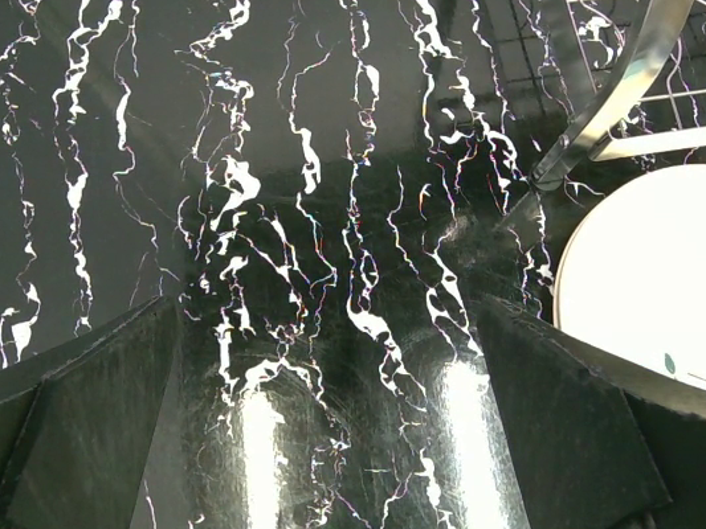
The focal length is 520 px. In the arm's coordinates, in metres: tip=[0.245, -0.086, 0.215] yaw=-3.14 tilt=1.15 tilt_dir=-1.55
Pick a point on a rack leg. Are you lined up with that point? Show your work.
Rack leg: pixel (628, 70)
Where the gripper would land if it went straight down: (345, 360)
Gap right in the picture ≈ 0.135 m
Gap up in the picture ≈ 0.126 m
Picture right, in the arm's axes = (cos(yaw), sin(yaw)) = (cos(-3.14), sin(-3.14)) = (-1.000, -0.002)
Picture up, in the arm's axes = (-sin(yaw), cos(yaw)) = (0.002, -1.000)
Move = gap right * picture right + gap up * picture up = 0.135 * (-1.000, -0.002) + 0.126 * (0.002, -1.000) = (-0.135, -0.126) m
Target = tip + move = (0.245, -0.086) + (-0.135, -0.126) = (0.110, -0.212) m
Distance to move = sqrt((-0.135)^2 + (-0.126)^2) = 0.185 m
Lined up (within 0.02 m)? 0.185 >= 0.02, so no
